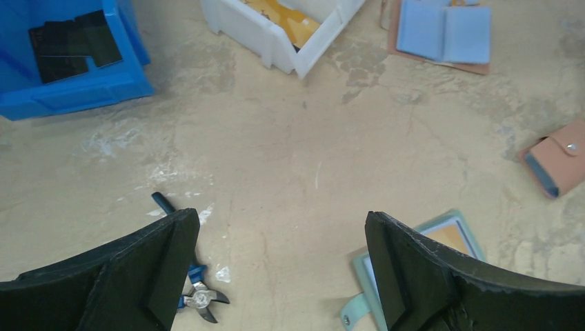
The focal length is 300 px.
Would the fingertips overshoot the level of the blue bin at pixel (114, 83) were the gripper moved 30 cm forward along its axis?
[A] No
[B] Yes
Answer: B
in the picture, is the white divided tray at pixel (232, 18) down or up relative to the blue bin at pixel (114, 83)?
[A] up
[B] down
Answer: A
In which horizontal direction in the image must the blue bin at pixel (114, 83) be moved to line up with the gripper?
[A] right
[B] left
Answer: A
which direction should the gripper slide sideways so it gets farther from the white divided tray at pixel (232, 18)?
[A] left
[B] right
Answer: B
